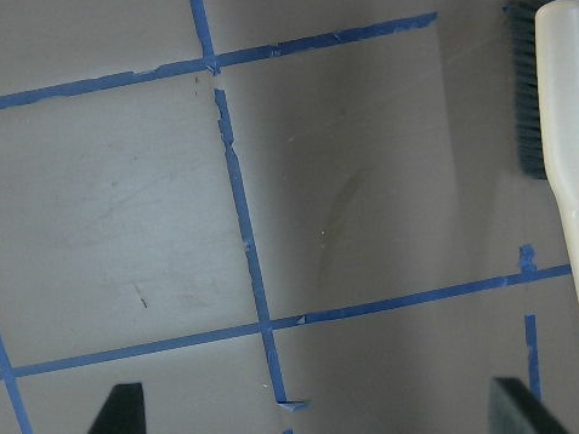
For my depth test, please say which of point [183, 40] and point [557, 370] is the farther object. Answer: Point [557, 370].
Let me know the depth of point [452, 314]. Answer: 0.528 m.
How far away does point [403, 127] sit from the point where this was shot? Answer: 0.473 m.
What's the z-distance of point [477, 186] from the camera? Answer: 0.492 m.
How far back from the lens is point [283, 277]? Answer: 0.507 m.
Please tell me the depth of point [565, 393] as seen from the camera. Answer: 0.560 m.
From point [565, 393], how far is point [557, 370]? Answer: 0.027 m.
